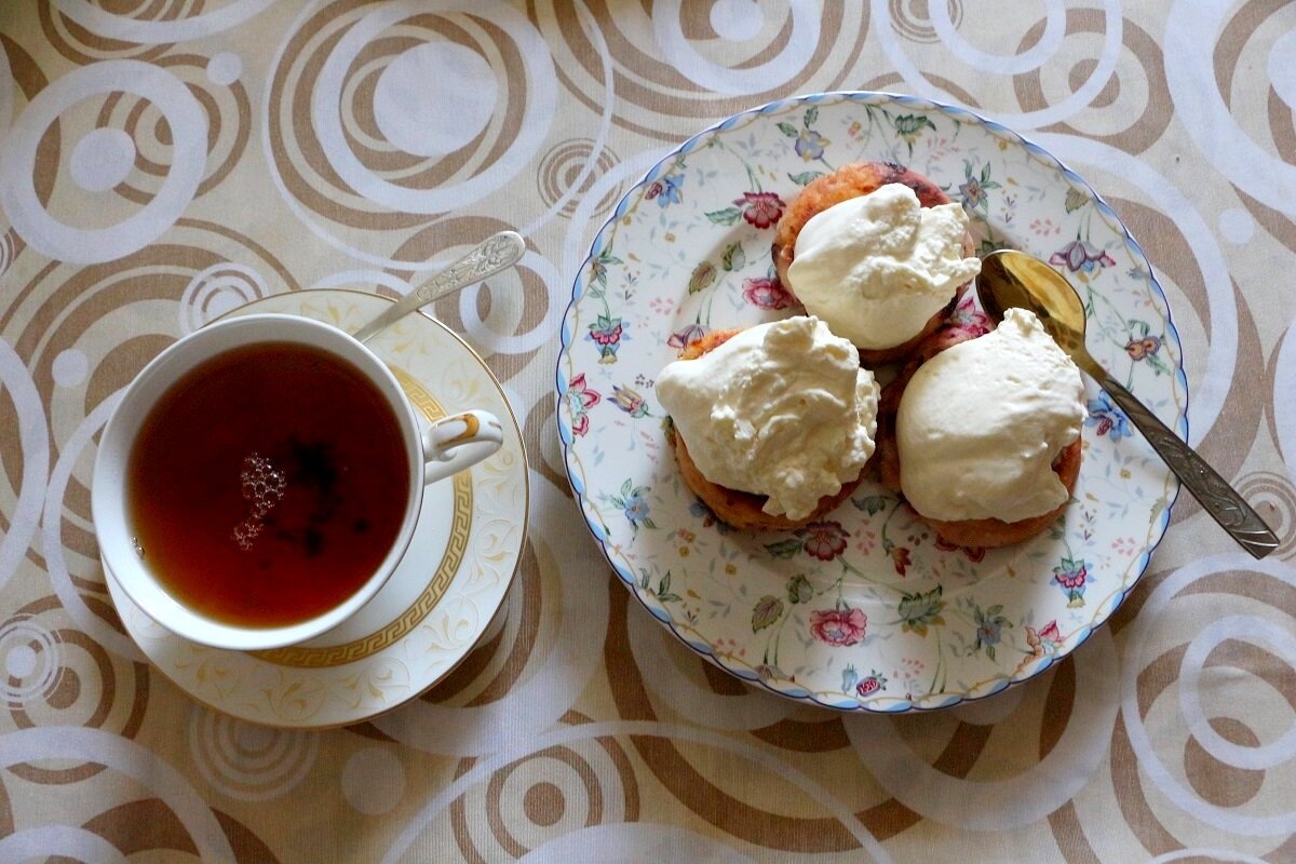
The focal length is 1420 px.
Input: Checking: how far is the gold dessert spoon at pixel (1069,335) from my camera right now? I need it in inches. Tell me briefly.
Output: The distance from the camera to the gold dessert spoon at pixel (1069,335) is 18.8 in.
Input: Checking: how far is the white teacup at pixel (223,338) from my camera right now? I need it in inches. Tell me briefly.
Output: The distance from the camera to the white teacup at pixel (223,338) is 16.3 in.
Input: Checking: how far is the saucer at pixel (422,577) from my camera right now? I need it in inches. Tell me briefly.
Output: The distance from the camera to the saucer at pixel (422,577) is 17.7 in.
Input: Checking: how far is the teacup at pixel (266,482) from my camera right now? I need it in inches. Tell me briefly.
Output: The distance from the camera to the teacup at pixel (266,482) is 16.5 in.
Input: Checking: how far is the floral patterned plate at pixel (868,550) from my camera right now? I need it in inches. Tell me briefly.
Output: The distance from the camera to the floral patterned plate at pixel (868,550) is 18.6 in.
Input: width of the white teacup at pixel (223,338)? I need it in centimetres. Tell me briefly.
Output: Edge to edge, the white teacup at pixel (223,338) spans 9.3 cm.
